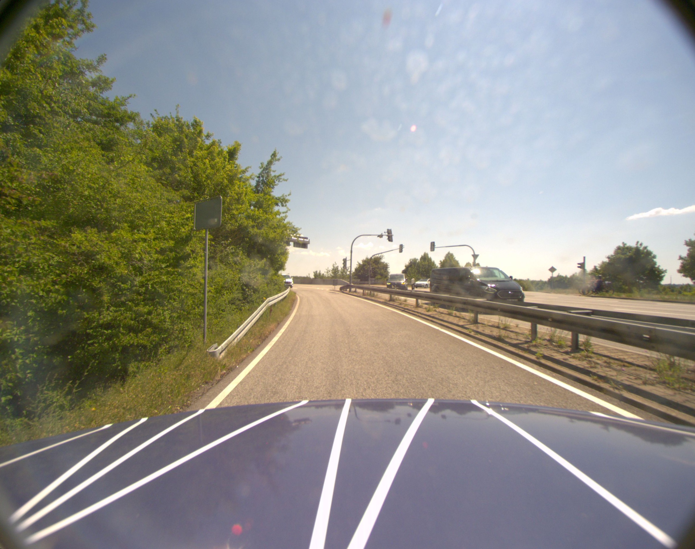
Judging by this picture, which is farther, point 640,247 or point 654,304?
point 640,247

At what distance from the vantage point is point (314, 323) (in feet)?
29.2

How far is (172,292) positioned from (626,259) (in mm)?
56501

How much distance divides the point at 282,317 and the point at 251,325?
2.63 metres

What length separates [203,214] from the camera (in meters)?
5.34

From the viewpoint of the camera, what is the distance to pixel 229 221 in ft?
33.3

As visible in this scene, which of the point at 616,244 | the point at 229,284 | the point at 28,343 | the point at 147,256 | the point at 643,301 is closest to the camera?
the point at 28,343

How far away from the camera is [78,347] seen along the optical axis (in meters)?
3.72

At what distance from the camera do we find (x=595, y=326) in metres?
4.09

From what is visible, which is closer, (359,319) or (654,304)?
(359,319)

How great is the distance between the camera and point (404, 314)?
1020 cm

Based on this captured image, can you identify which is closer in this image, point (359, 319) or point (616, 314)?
point (359, 319)

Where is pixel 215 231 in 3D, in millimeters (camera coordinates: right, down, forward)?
(-3330, -1141, 6112)

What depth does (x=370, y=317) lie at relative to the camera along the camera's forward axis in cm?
970

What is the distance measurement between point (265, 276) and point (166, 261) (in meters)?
8.78

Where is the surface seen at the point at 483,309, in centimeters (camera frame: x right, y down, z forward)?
(338, 80, 612)

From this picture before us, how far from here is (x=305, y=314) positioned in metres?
11.0

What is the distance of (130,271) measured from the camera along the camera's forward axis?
4.05 metres

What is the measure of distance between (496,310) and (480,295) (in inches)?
206

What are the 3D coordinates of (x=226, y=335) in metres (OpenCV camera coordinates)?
(-3.23, 1.53, 6.46)

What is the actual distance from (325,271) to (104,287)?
51349mm

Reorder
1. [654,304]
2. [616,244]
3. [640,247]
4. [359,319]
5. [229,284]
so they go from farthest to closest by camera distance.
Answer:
[616,244] > [640,247] > [654,304] > [229,284] > [359,319]

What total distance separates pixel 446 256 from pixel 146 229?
56.9 meters
